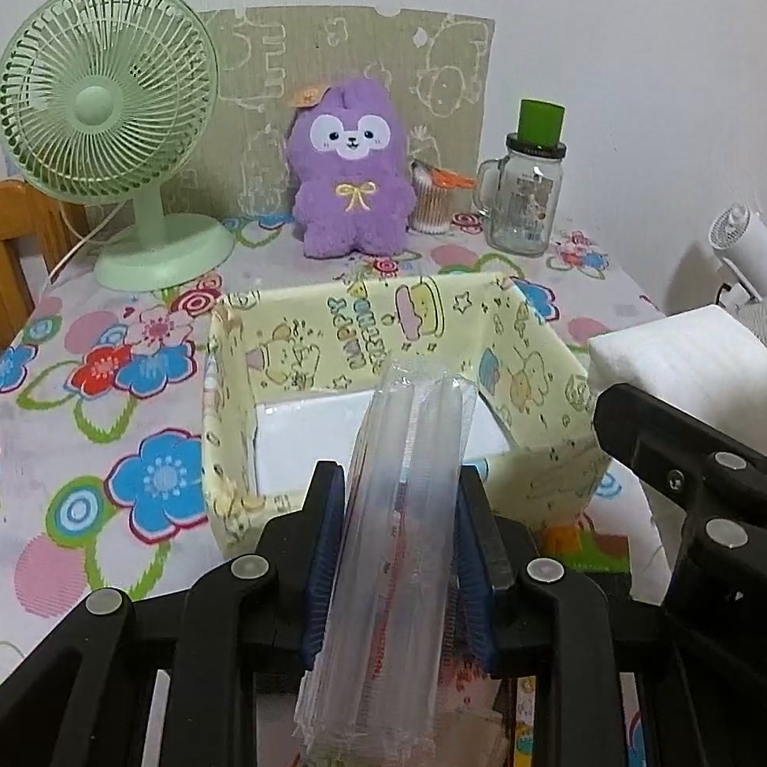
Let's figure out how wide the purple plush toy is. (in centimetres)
13.2 cm
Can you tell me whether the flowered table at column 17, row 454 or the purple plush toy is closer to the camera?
the flowered table
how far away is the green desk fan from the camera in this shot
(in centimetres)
31.9 cm
